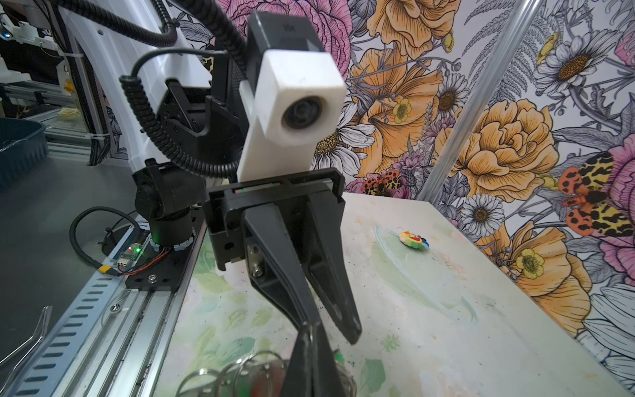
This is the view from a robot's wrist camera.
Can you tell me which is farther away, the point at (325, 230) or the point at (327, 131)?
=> point at (325, 230)
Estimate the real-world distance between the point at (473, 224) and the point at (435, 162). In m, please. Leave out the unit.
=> 0.234
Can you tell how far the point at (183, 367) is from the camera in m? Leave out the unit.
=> 0.263
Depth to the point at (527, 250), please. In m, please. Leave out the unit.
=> 0.548
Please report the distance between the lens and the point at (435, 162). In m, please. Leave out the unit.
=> 0.793
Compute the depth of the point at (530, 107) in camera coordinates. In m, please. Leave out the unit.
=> 0.565
